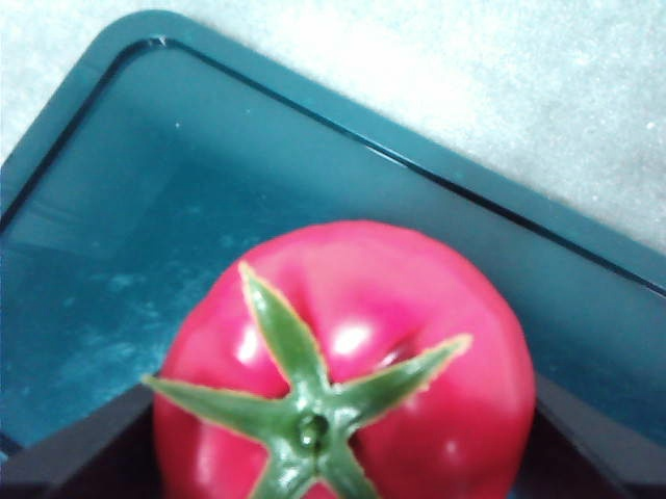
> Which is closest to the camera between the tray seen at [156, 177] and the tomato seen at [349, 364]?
the tomato
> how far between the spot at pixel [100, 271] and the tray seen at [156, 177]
4 centimeters
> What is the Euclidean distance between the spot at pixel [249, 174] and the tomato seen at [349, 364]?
10 centimeters
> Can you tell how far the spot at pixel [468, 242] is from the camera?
15 centimeters
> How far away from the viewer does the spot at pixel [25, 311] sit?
15 centimeters
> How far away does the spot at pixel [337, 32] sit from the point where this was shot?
17 centimeters
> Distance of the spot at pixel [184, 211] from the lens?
16 centimeters
